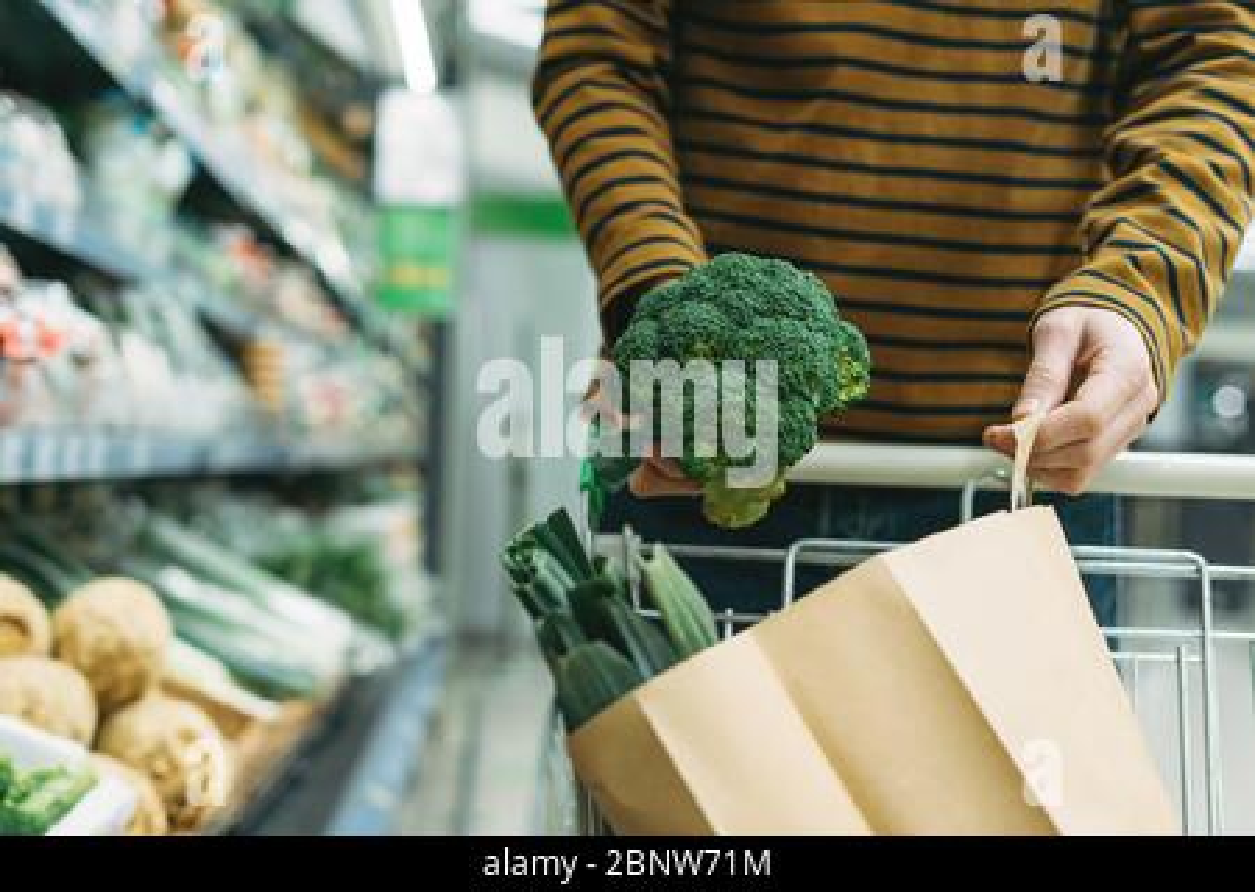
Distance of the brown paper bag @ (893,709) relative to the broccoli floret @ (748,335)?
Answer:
That's roughly 0.26 m.
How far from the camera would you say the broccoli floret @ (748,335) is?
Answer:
1.45 m or so.
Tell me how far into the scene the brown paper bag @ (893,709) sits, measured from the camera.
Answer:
Roughly 1.31 m from the viewpoint.
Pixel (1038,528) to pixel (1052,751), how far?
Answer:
Straight line: 0.13 m.
